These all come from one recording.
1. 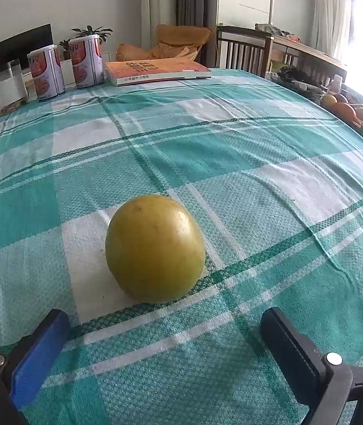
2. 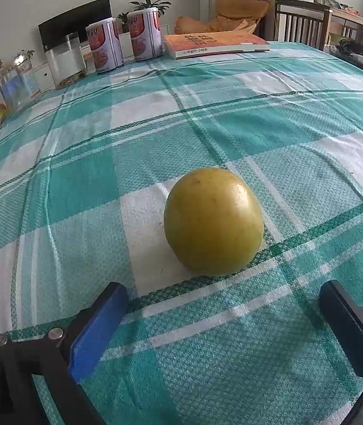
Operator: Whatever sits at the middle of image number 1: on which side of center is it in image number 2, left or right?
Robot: right
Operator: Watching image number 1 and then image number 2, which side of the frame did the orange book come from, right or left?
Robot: left
